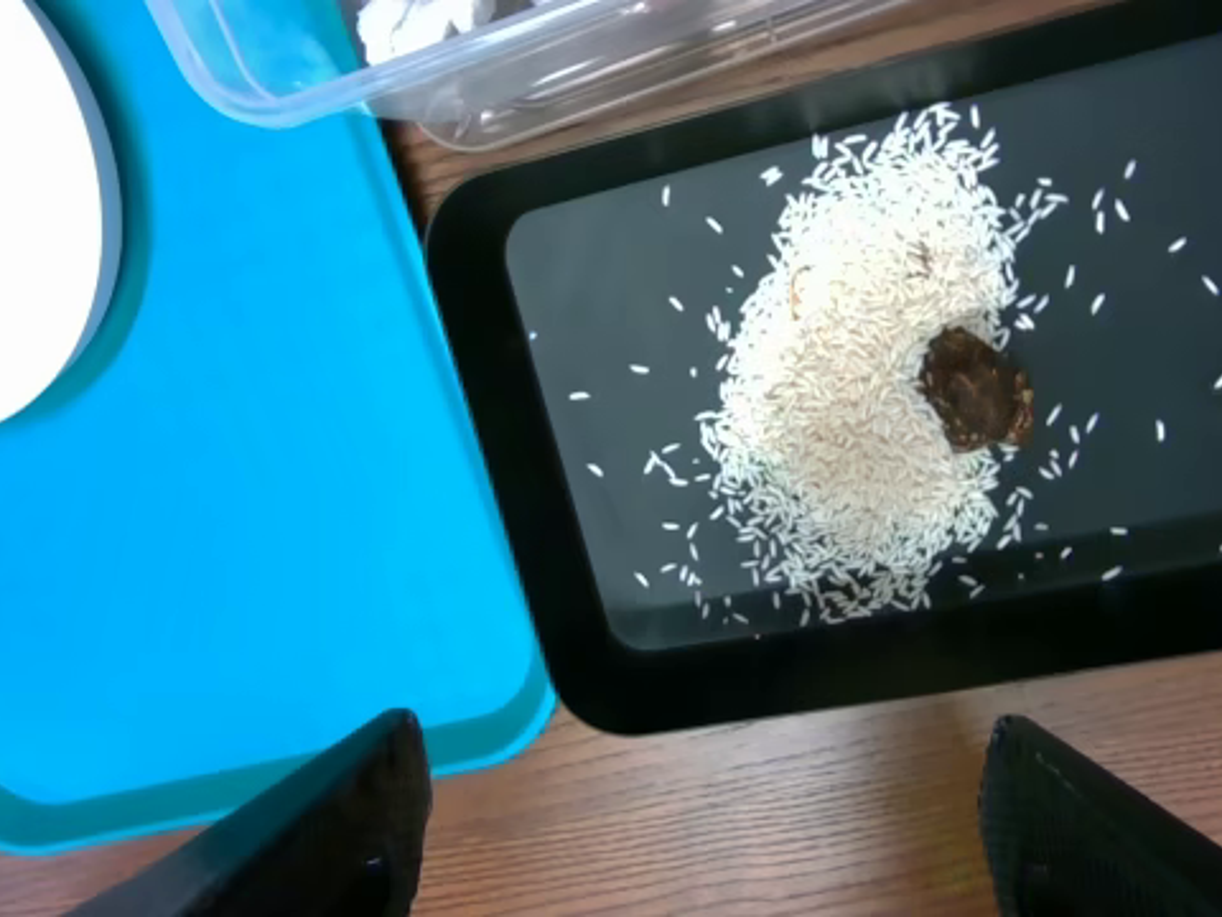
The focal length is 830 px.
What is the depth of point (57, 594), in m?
0.339
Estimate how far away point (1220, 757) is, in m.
0.301
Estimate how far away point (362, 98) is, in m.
0.177
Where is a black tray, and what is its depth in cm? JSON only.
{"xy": [660, 671], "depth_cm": 30.9}
